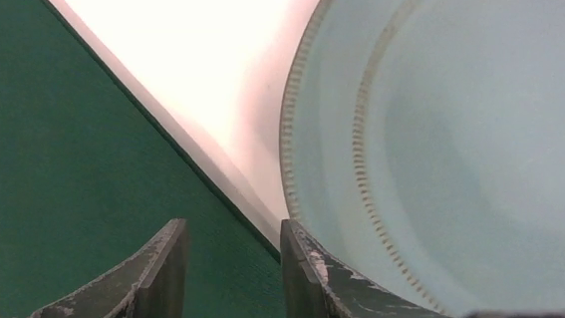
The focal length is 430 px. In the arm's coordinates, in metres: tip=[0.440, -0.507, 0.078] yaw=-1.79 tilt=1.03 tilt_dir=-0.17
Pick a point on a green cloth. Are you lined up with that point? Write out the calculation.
Green cloth: pixel (1, 174)
Where the gripper would land, going straight down: (243, 229)
Error right in the image ≈ -0.118 m
Error up in the image ≈ 0.027 m
Image right, in the arm's axes = (cos(yaw), sin(yaw)) = (cos(-1.79), sin(-1.79)) = (-0.217, -0.976)
Image up, in the arm's axes = (-sin(yaw), cos(yaw)) = (0.976, -0.217)
Move = error right × image right + error up × image up = -0.118 × (-0.217, -0.976) + 0.027 × (0.976, -0.217) = (0.052, 0.109) m
Goal = tip + move = (0.440, -0.507) + (0.052, 0.109) = (0.492, -0.398) m
Distance to move = √(0.052² + 0.109²) = 0.121 m
Lined up (within 0.02 m)? 0.121 ≥ 0.02, so no
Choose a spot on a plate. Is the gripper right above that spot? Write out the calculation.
Plate: pixel (468, 127)
Where the gripper would land, going straight down: (243, 229)
Error right in the image ≈ 0.103 m
Error up in the image ≈ 0.044 m
Image right, in the arm's axes = (cos(yaw), sin(yaw)) = (cos(-1.79), sin(-1.79)) = (-0.217, -0.976)
Image up, in the arm's axes = (-sin(yaw), cos(yaw)) = (0.976, -0.217)
Move = error right × image right + error up × image up = 0.103 × (-0.217, -0.976) + 0.044 × (0.976, -0.217) = (0.021, -0.110) m
Goal = tip + move = (0.440, -0.507) + (0.021, -0.110) = (0.461, -0.617) m
Distance to move = √(0.021² + (-0.110)²) = 0.112 m
Lined up (within 0.02 m)? 0.112 ≥ 0.02, so no
